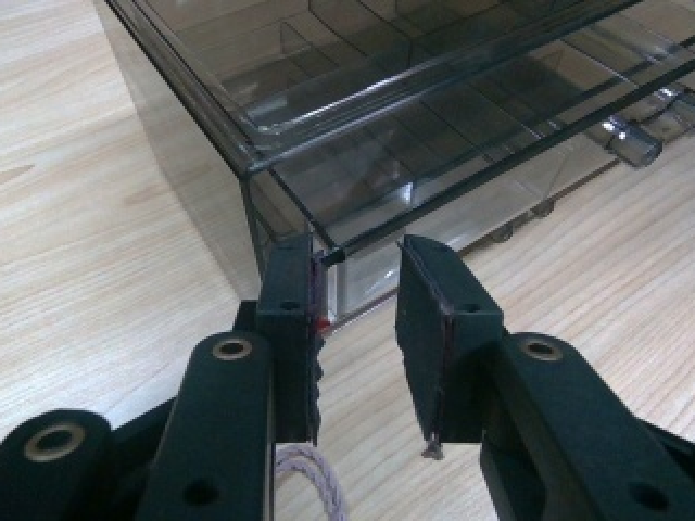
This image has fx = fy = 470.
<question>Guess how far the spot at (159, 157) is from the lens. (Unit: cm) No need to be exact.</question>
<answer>23 centimetres</answer>
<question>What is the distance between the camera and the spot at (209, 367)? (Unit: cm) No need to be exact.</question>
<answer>7 centimetres</answer>
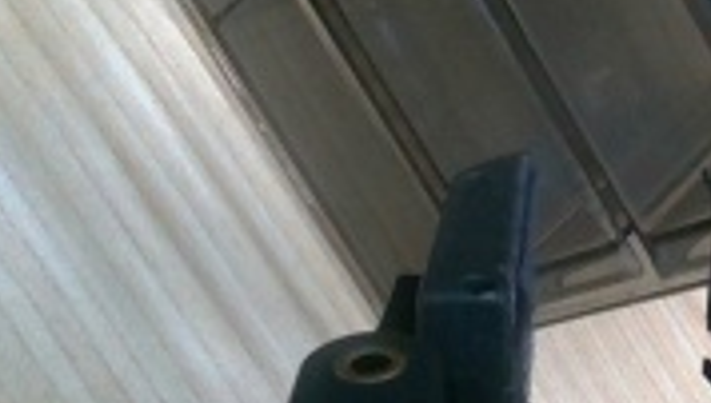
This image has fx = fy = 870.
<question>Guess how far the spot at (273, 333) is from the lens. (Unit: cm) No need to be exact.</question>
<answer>18 centimetres</answer>
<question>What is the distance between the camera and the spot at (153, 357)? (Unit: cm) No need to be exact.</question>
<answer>17 centimetres</answer>
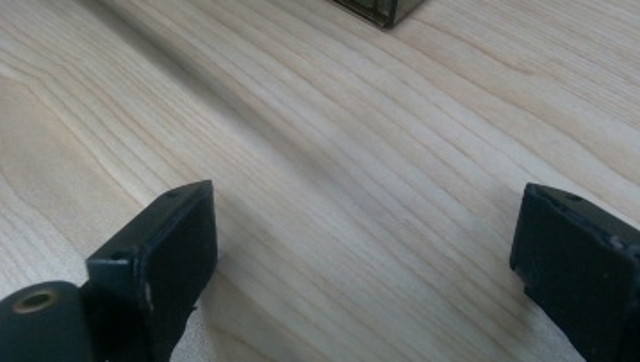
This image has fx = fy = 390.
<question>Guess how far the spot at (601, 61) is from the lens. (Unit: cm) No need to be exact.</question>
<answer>13 centimetres</answer>
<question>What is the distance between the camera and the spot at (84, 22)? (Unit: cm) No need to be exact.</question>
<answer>15 centimetres</answer>
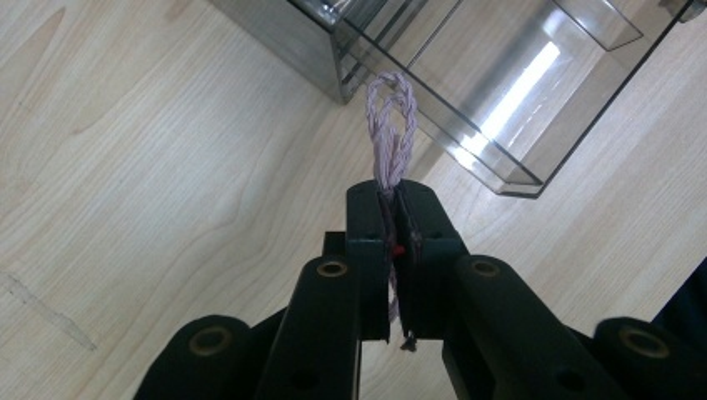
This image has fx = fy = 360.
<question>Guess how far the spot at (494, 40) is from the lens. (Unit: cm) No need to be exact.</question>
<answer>22 centimetres</answer>
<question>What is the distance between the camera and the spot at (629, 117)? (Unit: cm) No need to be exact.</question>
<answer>22 centimetres</answer>
